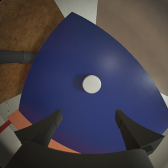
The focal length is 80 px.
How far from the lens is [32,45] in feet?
1.458

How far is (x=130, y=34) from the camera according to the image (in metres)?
0.478

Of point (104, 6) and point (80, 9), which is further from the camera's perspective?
point (80, 9)

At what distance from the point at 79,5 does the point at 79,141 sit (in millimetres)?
2114

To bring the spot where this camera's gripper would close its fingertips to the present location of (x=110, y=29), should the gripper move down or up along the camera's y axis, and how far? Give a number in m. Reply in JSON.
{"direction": "up", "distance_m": 0.621}

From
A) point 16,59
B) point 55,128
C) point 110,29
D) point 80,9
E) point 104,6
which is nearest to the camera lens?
point 55,128

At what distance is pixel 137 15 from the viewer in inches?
9.89

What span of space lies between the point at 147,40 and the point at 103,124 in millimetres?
683

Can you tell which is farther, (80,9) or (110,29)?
(80,9)

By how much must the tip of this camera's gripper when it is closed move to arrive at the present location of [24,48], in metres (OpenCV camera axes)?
(-0.428, -0.290, 0.287)

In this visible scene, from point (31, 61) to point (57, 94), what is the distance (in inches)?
12.71

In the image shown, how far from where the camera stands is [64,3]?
99.8 centimetres

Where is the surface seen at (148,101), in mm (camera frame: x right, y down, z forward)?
(412, 116, 363)

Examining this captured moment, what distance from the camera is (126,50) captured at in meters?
0.322

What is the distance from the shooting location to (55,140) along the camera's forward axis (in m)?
0.514

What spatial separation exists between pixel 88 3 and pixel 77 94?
1.799 m

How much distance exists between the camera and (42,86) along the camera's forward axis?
1.351 ft

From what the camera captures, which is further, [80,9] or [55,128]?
[80,9]

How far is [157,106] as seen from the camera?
0.361 m

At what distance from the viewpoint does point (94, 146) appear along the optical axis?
1.596 feet

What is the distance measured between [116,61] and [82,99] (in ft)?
0.851

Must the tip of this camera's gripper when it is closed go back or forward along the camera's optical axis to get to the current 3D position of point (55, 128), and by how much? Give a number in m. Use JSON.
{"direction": "back", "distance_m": 0.019}

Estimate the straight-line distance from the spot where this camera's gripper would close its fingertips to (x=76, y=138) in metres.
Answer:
0.517

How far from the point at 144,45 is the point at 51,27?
2.561 feet

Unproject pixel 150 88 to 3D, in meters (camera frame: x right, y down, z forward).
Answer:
(0.401, 0.027, 0.345)

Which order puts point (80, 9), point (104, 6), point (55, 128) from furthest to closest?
point (80, 9), point (104, 6), point (55, 128)

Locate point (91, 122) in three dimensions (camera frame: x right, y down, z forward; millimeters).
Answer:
(43, 229, 427)
